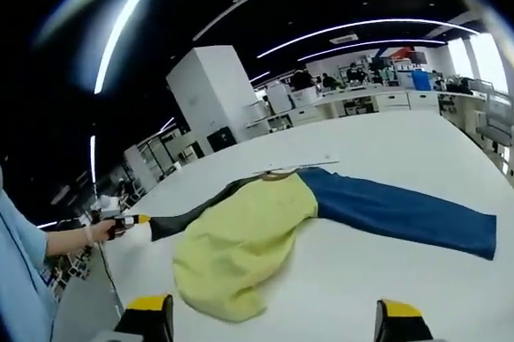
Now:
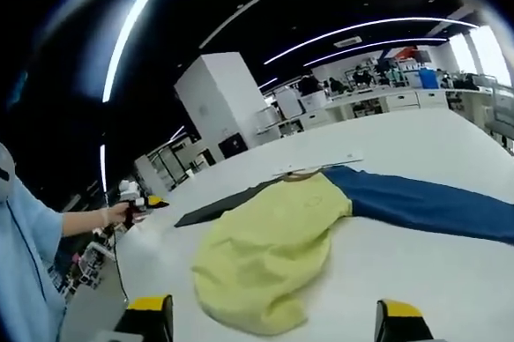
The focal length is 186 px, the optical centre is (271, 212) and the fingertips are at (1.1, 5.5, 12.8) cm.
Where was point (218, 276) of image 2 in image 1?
[194, 267]
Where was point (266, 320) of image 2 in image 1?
[229, 308]
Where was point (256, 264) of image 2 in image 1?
[226, 258]
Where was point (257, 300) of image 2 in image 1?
[225, 290]
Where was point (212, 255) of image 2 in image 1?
[191, 248]
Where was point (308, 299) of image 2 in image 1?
[267, 291]
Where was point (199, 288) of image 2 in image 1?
[178, 278]
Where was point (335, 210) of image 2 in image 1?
[303, 210]
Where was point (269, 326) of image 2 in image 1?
[232, 313]
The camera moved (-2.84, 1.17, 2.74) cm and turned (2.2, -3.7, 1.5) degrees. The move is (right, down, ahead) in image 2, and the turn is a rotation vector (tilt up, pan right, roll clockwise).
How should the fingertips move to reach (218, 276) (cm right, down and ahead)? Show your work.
Same point in image 1: (194, 267)
Lens distortion: too large to triangulate
Depth by eye ≈ 26.6 cm
Right of the camera ≈ -8.1 cm
Down from the camera ≈ 9.9 cm
Offset = (right, down, depth) - fingertips = (-8.1, 9.9, 26.6) - (1.1, 5.5, 12.8) = (-9.2, 4.4, 13.8) cm
Is that point where the fingertips would close? no
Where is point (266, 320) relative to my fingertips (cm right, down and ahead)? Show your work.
Same point in image 1: (229, 308)
Lens distortion: too large to triangulate
Depth by eye ≈ 18.3 cm
Right of the camera ≈ -0.5 cm
Down from the camera ≈ 12.1 cm
Offset = (right, down, depth) - fingertips = (-0.5, 12.1, 18.3) - (1.1, 5.5, 12.8) = (-1.6, 6.6, 5.5) cm
Is that point where the fingertips would close? no
